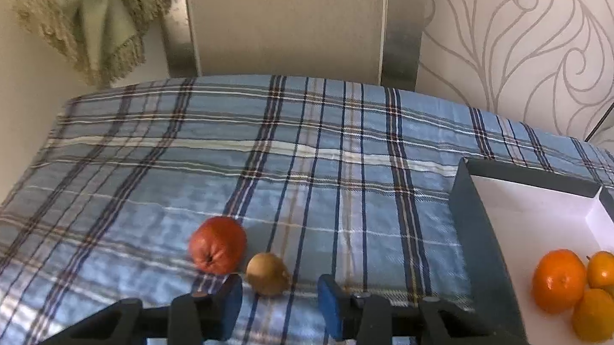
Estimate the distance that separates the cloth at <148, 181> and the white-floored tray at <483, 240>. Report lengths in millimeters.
Somewhere around 259mm.

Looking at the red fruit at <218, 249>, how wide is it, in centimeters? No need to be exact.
My estimate is 3cm.

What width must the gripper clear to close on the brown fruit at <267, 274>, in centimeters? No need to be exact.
It's about 2cm across.

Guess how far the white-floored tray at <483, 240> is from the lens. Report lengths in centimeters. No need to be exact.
I'd estimate 15cm.

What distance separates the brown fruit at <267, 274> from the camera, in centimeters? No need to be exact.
It's about 17cm away.

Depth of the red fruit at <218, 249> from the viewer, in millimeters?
Its depth is about 174mm.

